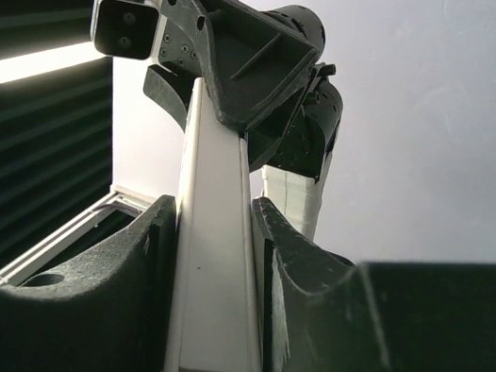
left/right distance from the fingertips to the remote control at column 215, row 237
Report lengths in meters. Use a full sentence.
Lining my fingers up with the remote control at column 215, row 237 takes a sideways move of 0.002 meters right.
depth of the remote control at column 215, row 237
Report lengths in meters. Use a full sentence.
The depth of the remote control at column 215, row 237 is 0.131 meters.
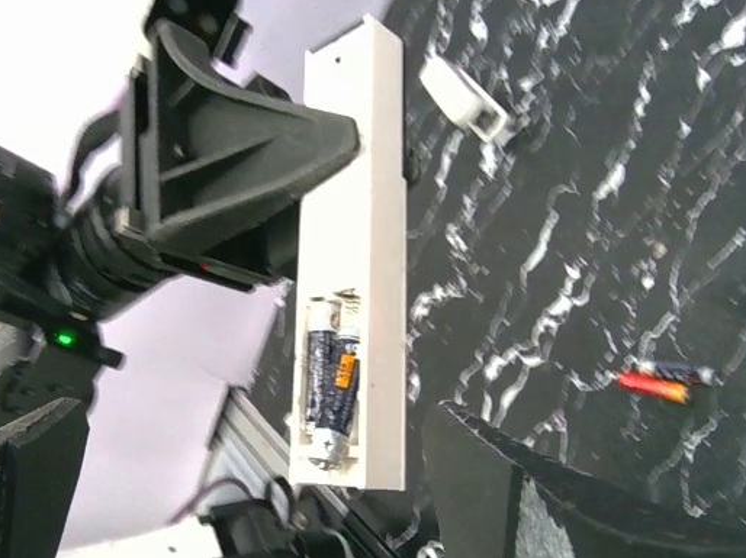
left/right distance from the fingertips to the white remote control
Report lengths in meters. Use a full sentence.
Lining my fingers up with the white remote control takes a sideways move of 0.029 meters right.
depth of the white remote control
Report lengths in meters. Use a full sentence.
The depth of the white remote control is 0.191 meters.
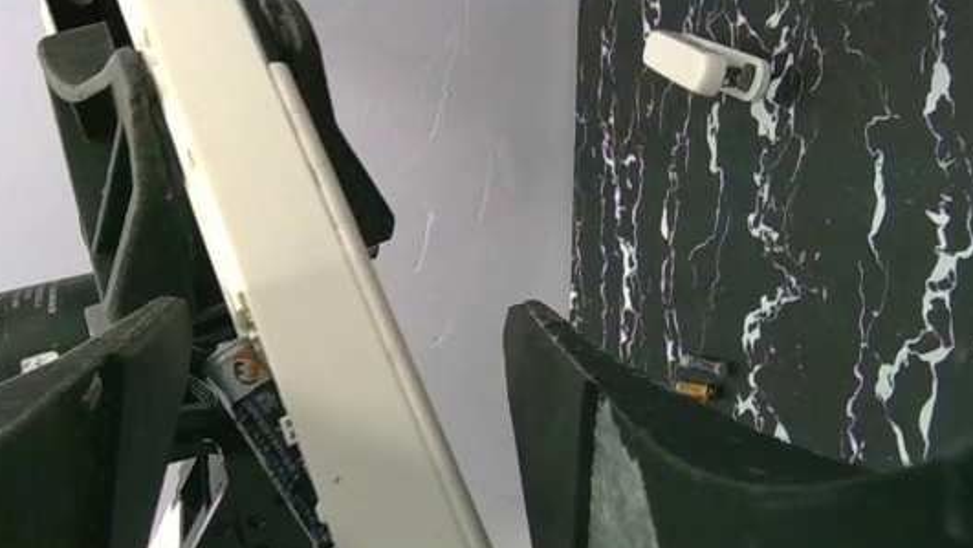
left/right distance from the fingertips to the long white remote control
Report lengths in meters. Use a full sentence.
Lining my fingers up with the long white remote control takes a sideways move of 0.008 meters left.
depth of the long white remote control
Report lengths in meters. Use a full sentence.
The depth of the long white remote control is 0.127 meters.
